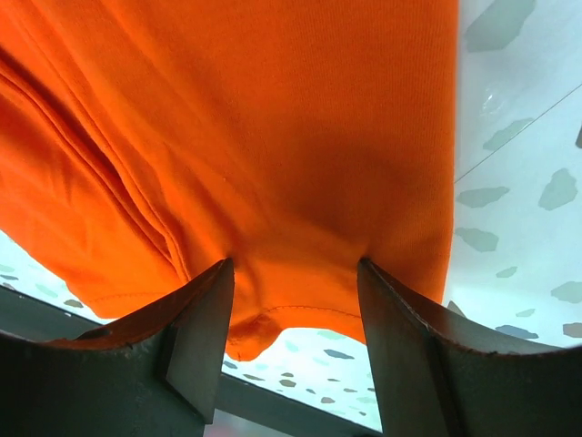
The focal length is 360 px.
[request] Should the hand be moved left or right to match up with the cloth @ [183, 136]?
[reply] Left
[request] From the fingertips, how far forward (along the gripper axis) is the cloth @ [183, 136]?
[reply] 16 millimetres
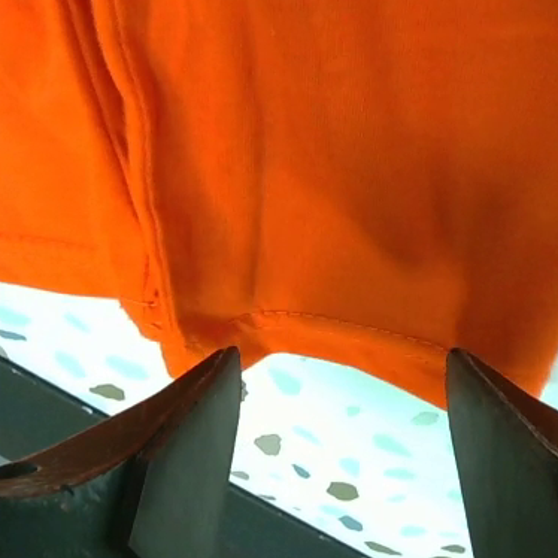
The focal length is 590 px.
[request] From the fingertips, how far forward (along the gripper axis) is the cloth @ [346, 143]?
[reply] 23 millimetres
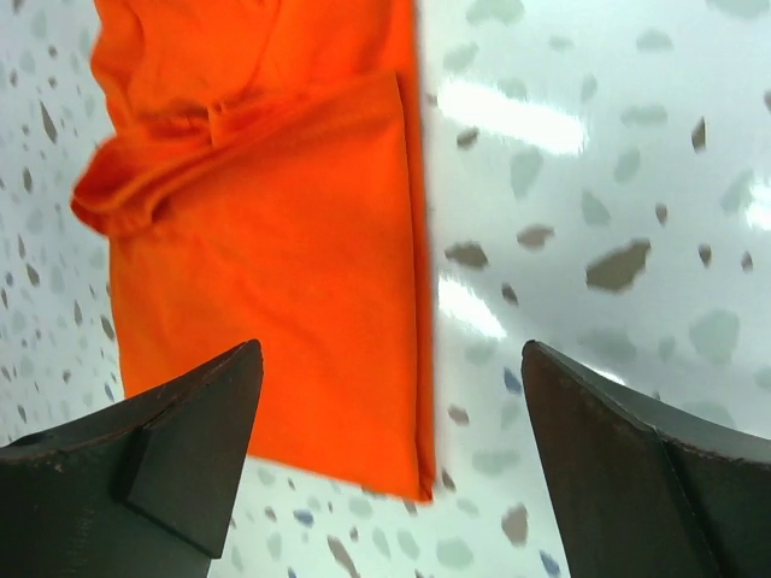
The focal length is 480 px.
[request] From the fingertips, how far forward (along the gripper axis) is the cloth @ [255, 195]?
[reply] 103 millimetres
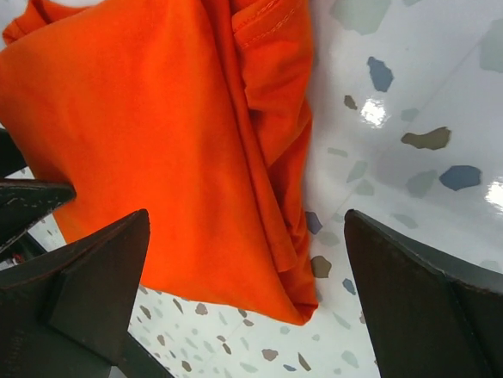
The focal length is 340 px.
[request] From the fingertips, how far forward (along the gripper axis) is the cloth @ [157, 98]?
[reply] 67 millimetres
